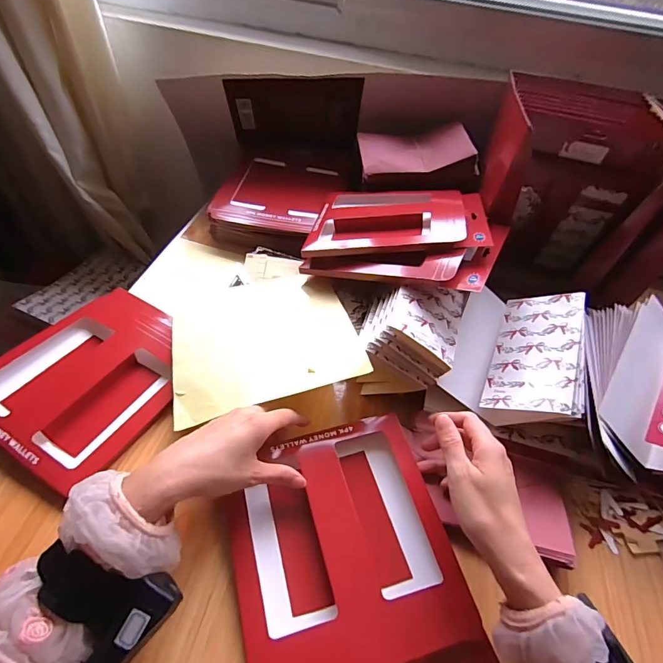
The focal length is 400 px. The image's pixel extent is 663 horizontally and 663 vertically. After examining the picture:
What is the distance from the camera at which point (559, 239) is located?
0.65 metres

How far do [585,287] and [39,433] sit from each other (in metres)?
0.76

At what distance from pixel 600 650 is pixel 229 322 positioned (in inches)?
17.94

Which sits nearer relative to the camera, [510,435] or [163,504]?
[163,504]

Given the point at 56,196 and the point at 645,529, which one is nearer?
the point at 645,529

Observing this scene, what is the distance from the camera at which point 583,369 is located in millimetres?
450

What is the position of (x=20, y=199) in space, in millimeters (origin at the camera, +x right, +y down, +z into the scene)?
(-792, -336, 1005)

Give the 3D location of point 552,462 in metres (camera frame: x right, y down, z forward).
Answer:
(0.248, 0.148, 0.462)

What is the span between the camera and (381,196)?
63.4 cm

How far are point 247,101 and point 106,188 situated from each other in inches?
14.91

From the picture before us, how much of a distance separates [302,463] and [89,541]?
0.636 ft

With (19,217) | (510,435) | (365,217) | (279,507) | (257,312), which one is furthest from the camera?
(19,217)

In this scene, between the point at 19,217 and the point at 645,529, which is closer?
the point at 645,529

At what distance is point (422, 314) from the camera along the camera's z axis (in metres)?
0.47

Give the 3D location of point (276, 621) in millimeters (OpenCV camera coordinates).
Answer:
(-46, 237, 323)

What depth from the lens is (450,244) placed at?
0.50 metres

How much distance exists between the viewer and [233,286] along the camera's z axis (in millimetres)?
567

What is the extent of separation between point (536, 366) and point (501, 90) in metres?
0.47

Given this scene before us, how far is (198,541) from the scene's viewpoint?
36.7 centimetres

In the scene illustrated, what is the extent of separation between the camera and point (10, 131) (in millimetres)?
910

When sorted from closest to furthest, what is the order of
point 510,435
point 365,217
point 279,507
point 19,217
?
point 279,507 → point 510,435 → point 365,217 → point 19,217

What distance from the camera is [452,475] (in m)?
0.35

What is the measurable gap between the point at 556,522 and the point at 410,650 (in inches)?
7.58
